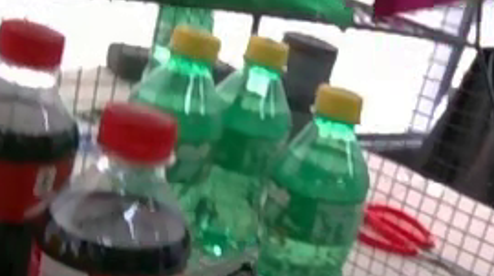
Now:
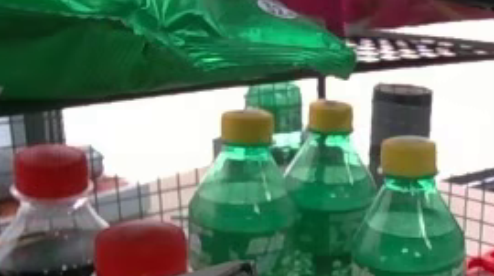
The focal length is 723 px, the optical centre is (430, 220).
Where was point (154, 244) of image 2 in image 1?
[149, 125]
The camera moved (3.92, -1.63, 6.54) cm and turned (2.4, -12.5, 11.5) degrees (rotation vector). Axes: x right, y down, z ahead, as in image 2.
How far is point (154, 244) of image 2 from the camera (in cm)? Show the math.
Same point in image 1: (149, 125)
Lens distortion: small
Corrected for the turn = (149, 125) rotated by (-2.4, 12.5, -11.5) degrees = (309, 199)
Shift in x = 309 - 154 = 155 px
Pixels from centre = 309 - 430 = -121 px
Depth = (focal length * move right - pixels from centre * move ahead) / shift = (723 * 3.92 - (-121) * 6.54) / 155 = (2834.16 - (-791.34)) / 155 = 3625.5 / 155 = 23.4 cm
